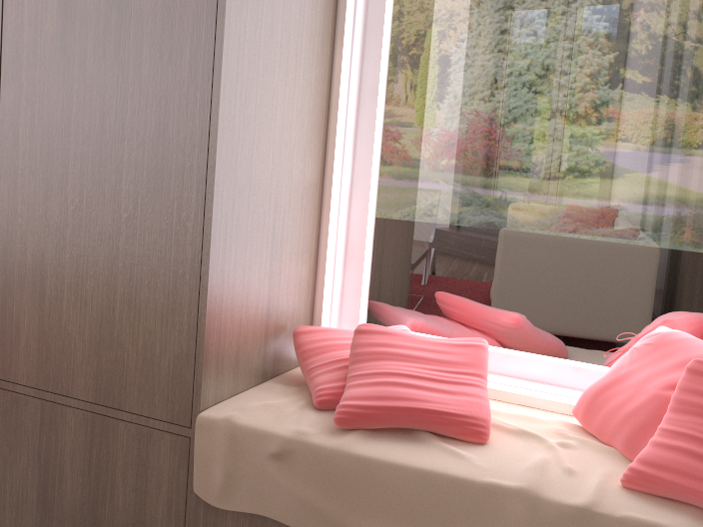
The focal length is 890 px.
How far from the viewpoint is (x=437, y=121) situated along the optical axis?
104 inches

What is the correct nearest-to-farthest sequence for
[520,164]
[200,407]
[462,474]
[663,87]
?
[462,474] < [200,407] < [663,87] < [520,164]

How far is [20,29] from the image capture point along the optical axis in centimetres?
233

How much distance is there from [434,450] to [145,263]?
85 centimetres

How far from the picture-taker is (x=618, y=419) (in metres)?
2.14

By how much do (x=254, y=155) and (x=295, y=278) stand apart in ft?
1.50

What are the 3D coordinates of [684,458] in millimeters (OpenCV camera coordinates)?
(699, 409, 1882)

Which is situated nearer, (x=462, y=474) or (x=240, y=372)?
(x=462, y=474)

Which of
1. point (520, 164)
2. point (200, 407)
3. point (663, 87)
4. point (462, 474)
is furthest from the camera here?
point (520, 164)

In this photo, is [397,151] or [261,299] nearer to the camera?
[261,299]

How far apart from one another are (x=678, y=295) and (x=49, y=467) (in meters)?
1.78

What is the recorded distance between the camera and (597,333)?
2.51 m

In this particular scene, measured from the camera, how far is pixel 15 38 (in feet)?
7.67

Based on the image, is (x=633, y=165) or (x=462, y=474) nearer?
(x=462, y=474)

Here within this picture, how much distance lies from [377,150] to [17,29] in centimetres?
108

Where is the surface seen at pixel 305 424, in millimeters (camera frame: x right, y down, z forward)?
(-112, 390, 2159)

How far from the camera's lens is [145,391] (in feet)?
7.48

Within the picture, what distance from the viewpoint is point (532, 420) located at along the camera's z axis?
234cm

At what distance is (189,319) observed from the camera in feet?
7.22

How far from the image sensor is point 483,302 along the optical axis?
8.64ft

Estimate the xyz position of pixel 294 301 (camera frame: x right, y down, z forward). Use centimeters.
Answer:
(-17, 11, 260)

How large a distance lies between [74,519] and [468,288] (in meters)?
1.28

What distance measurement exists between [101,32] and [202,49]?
0.31 metres
